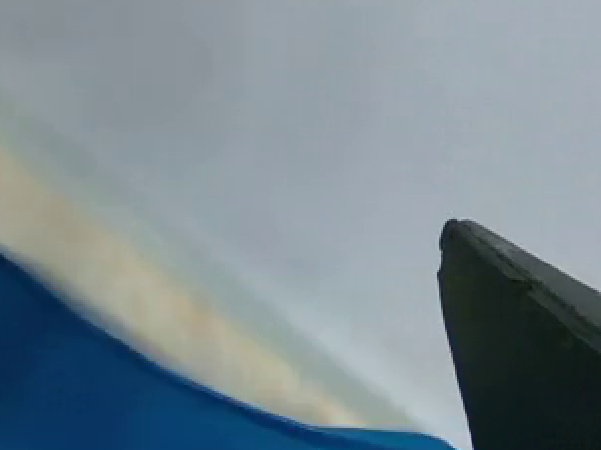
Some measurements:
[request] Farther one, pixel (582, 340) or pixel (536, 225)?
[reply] Pixel (536, 225).
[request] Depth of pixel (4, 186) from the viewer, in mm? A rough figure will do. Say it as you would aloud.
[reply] Two hundred forty-eight millimetres.
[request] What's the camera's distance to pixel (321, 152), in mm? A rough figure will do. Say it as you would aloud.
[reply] Two hundred eighty-three millimetres.
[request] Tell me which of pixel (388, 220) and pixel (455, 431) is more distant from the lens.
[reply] Pixel (455, 431).
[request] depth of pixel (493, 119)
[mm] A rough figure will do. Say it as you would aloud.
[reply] Two hundred sixty-six millimetres.
